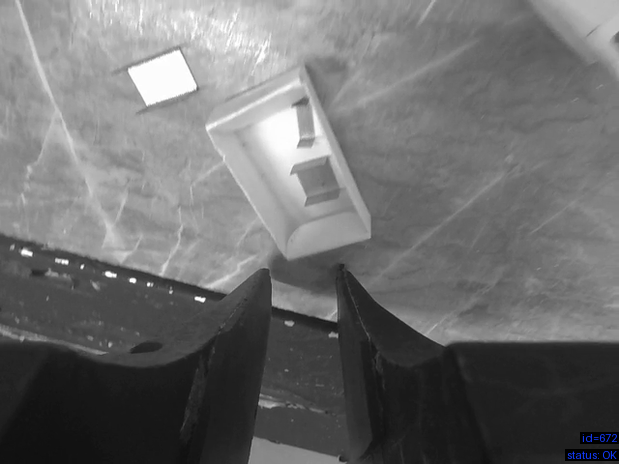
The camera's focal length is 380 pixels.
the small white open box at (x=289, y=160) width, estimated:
3 centimeters
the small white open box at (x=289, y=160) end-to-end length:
6 centimeters
